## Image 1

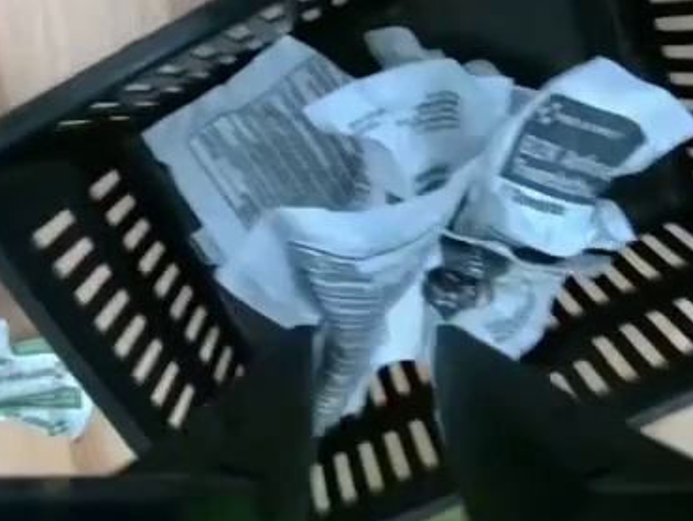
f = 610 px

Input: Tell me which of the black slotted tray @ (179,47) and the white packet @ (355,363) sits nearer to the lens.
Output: The black slotted tray
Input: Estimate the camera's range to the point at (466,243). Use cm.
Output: 12.4cm
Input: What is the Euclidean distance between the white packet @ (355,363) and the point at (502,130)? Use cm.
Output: 5.4cm
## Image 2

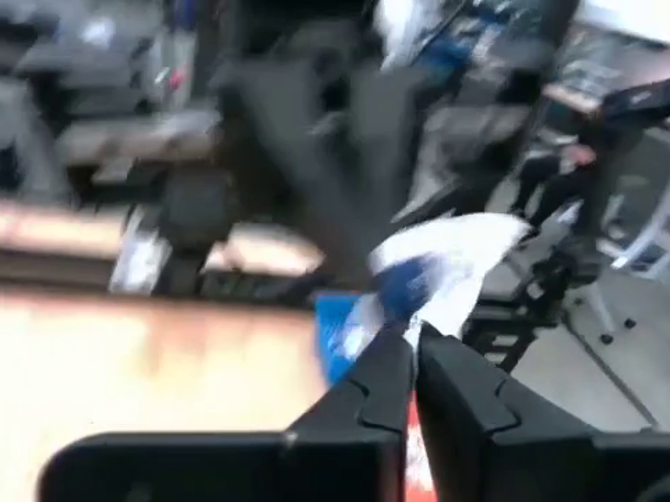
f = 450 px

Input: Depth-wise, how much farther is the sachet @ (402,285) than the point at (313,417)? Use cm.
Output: 5.6cm
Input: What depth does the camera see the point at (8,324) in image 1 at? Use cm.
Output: 15.9cm
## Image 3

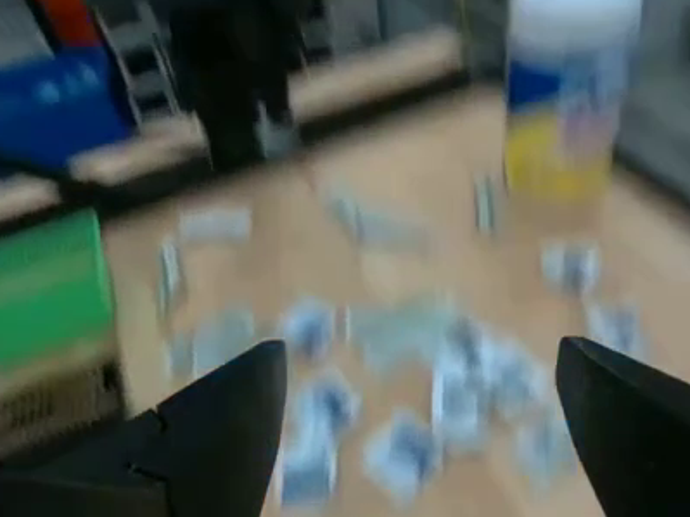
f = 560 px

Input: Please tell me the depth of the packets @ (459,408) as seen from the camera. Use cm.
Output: 41.9cm
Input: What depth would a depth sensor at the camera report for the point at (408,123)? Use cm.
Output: 72.5cm
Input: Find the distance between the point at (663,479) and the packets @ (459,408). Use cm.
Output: 36.0cm
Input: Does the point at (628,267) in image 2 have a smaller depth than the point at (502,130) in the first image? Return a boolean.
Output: False
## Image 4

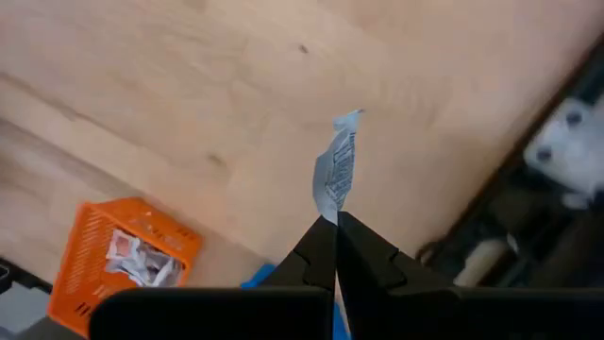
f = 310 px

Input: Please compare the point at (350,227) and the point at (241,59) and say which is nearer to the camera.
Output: The point at (350,227)
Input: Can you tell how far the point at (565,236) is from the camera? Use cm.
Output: 20.1cm
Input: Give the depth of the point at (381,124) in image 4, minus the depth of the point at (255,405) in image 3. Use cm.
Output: 17.5cm
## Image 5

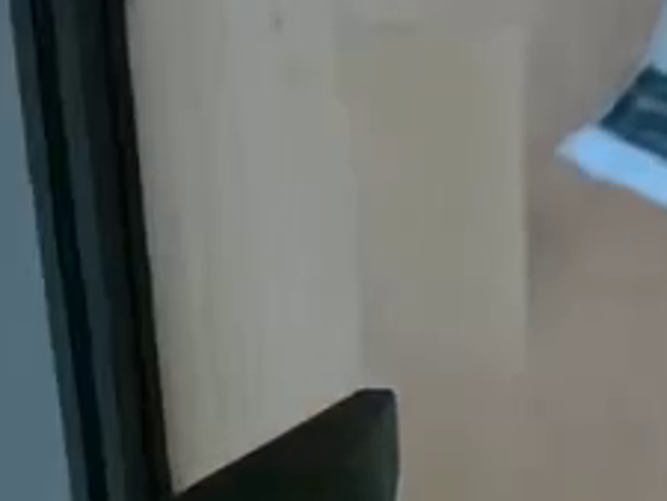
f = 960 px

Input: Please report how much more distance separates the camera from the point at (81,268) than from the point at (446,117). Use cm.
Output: 4.5cm
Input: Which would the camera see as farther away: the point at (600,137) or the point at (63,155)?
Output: The point at (63,155)
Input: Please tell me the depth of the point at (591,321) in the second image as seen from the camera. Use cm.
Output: 255.5cm
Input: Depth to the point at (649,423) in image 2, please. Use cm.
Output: 192.7cm
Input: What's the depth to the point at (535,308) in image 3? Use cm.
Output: 48.1cm
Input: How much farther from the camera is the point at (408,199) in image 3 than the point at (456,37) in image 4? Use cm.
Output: 38.3cm
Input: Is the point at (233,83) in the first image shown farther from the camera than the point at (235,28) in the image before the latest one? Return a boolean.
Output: False
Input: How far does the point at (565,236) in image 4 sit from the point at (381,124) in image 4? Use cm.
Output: 14.8cm
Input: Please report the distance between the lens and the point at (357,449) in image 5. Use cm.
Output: 9.3cm
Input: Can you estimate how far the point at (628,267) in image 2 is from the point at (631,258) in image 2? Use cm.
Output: 6.4cm
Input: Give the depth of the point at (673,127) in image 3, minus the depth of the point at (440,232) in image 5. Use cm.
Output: 170.1cm
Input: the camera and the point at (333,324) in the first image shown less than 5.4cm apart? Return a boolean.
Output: False
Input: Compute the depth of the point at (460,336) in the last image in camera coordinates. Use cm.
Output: 25.5cm
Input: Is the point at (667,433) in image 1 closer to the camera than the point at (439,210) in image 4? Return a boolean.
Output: True
